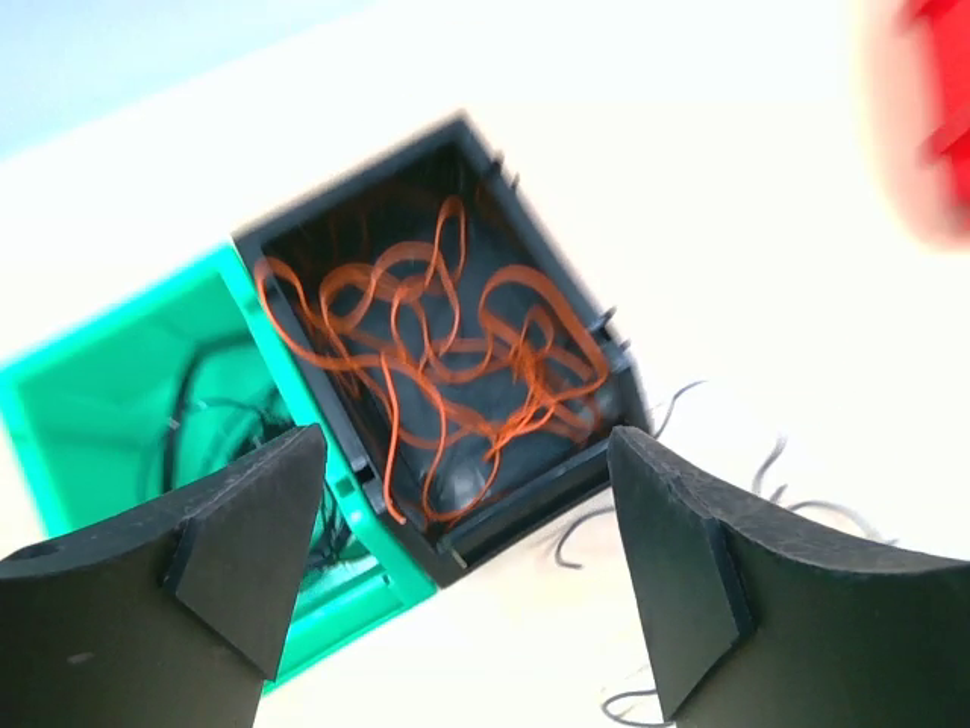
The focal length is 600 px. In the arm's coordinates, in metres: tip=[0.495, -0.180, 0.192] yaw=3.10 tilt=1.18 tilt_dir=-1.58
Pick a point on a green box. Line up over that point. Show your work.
Green box: pixel (85, 402)
Going straight down, the gripper lands at: (501, 494)
Offset right in the image: about -0.200 m
Offset up in the image: about 0.042 m
Image right, in the arm's axes = (cos(yaw), sin(yaw)) = (cos(3.10), sin(3.10)) = (-0.999, 0.042)
Image up, in the arm's axes = (-sin(yaw), cos(yaw)) = (-0.042, -0.999)
Move = offset right * image right + offset up * image up = -0.200 * (-0.999, 0.042) + 0.042 * (-0.042, -0.999) = (0.198, -0.050) m
Goal = tip + move = (0.495, -0.180) + (0.198, -0.050) = (0.693, -0.230) m
Distance to move = sqrt(0.198^2 + (-0.050)^2) = 0.204 m
Lined up already (within 0.02 m)? 0.204 >= 0.02, so no
